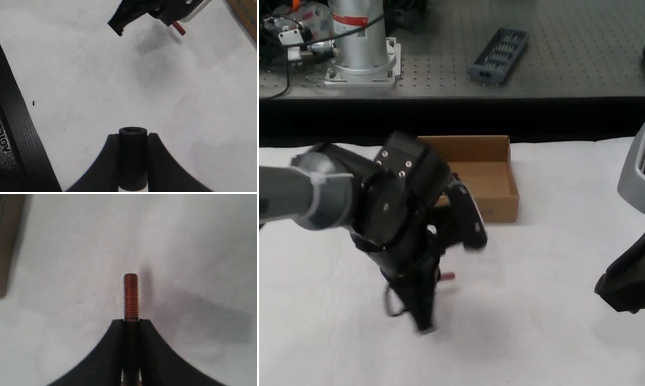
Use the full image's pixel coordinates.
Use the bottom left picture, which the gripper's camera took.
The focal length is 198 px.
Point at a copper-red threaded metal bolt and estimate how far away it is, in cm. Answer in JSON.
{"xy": [131, 296], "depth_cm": 11.7}
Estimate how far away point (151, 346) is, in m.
0.085
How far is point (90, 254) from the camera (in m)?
0.175
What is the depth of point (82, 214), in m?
0.174
